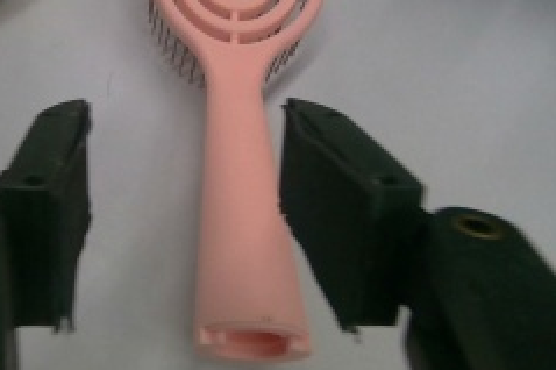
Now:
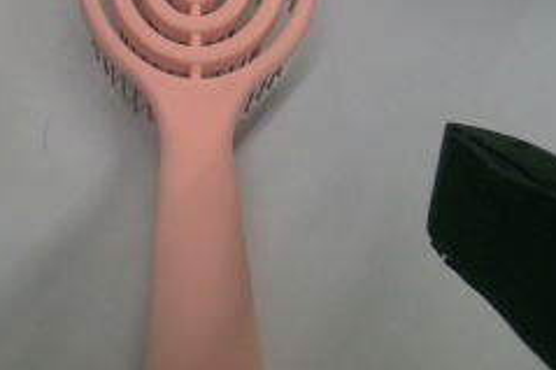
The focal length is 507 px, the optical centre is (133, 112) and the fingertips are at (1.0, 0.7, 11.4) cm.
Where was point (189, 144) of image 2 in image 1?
[230, 90]
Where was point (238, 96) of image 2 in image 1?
[265, 59]
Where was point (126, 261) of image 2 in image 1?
[175, 181]
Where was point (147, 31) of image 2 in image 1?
[199, 7]
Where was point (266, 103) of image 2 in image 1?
[281, 77]
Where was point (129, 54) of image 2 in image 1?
[185, 22]
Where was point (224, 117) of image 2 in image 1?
[255, 73]
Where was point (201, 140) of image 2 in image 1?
[239, 88]
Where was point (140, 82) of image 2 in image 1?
[193, 43]
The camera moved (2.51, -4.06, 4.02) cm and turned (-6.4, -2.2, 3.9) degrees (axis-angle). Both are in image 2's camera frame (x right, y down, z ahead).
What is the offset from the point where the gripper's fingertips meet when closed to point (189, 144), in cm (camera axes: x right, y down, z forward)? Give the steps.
Match in image 1: (230, 90)
Lens distortion: small
With the camera's turn undone = (230, 90) rotated by (6.4, 2.2, -3.9) degrees = (248, 25)
Disparity in y = 25 - 144 = -119 px
Pixels from centre = 25 - 112 = -87 px
Depth = (focal length * move down - pixels from centre * move ahead) / disparity = (507 * (-4.06) - (-87) * 4.02) / (-119) = (-2058.42 - (-349.74)) / (-119) = -1708.68 / (-119) = 14.4 cm
Right of the camera = (x - centre x) * depth / focal length = (189 - 133) * 14.4 / 507 = 1.6 cm
Down from the camera = (y - centre y) * depth / focal length = (144 - 112) * 14.4 / 507 = 0.9 cm
Offset = (right, down, depth) - fingertips = (1.6, 0.9, 14.4) - (1.0, 0.7, 11.4) = (0.6, 0.2, 3.0) cm
Between the fingers? no
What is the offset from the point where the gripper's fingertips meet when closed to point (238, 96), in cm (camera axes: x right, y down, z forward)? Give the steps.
Match in image 1: (265, 59)
Lens distortion: small
With the camera's turn undone = (265, 59) rotated by (6.4, 2.2, -3.9) degrees = (283, -10)
Disparity in y = -10 - 96 = -106 px
Pixels from centre = -10 - 112 = -122 px
Depth = (focal length * move down - pixels from centre * move ahead) / disparity = (507 * (-4.06) - (-122) * 4.02) / (-106) = (-2058.42 - (-490.44)) / (-106) = -1567.98 / (-106) = 14.8 cm
Right of the camera = (x - centre x) * depth / focal length = (238 - 133) * 14.8 / 507 = 3.1 cm
Down from the camera = (y - centre y) * depth / focal length = (96 - 112) * 14.8 / 507 = -0.5 cm
Offset = (right, down, depth) - fingertips = (3.1, -0.5, 14.8) - (1.0, 0.7, 11.4) = (2.1, -1.2, 3.4) cm
Between the fingers? no
